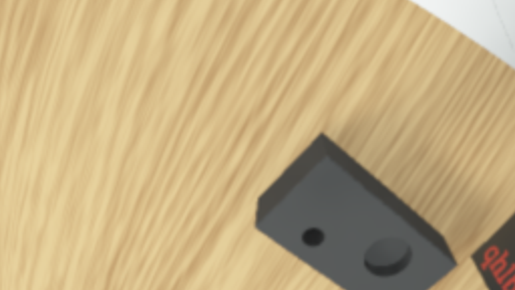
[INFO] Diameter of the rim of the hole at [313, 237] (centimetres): 0.7
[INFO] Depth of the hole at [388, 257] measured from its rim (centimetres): 0.6
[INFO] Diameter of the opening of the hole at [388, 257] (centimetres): 1.6
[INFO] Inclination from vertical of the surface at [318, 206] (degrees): 90
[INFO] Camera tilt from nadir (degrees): 23
